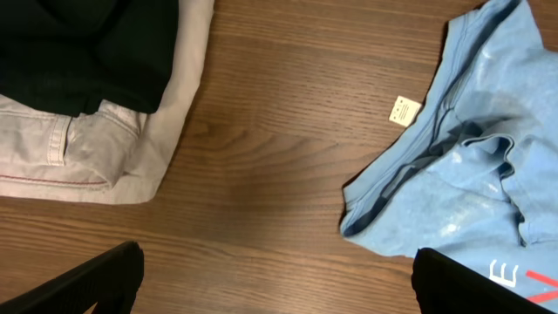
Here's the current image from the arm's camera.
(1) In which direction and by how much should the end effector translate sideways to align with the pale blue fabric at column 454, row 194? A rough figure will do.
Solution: 17 centimeters to the right.
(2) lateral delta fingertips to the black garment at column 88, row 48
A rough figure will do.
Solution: 11 centimeters to the left.
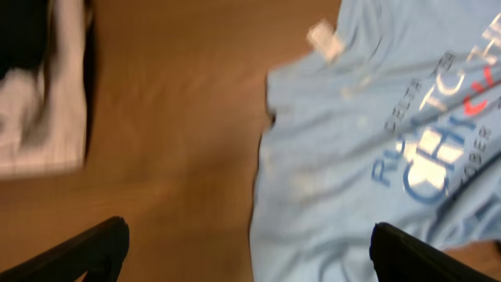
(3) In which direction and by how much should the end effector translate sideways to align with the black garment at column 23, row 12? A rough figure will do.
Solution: 21 centimeters to the left.
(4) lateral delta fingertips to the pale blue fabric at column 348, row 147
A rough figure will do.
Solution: 12 centimeters to the right.
